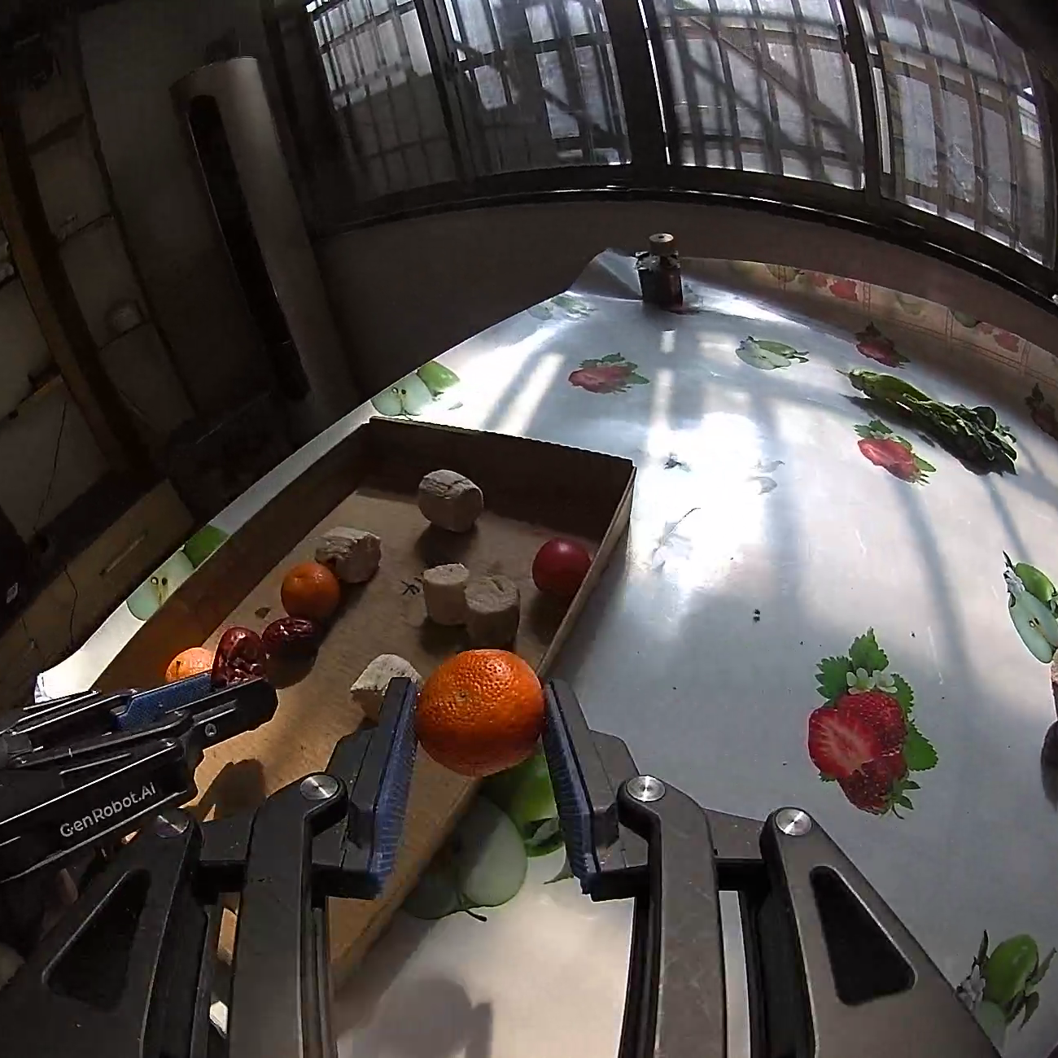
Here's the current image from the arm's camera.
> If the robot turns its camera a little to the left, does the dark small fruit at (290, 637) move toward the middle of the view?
yes
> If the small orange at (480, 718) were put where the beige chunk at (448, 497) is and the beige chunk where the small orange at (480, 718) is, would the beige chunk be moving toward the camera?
yes
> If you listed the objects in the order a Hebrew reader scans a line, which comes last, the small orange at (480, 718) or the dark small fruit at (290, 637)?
the dark small fruit
